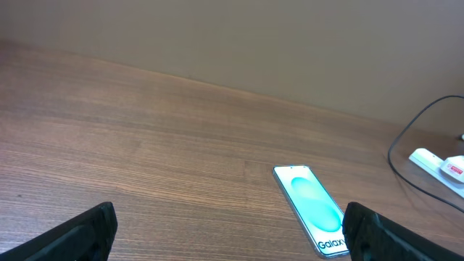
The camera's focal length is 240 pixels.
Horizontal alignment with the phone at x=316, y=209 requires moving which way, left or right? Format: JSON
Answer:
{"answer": "right"}
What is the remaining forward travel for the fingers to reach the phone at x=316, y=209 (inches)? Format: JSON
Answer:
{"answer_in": 6.6}
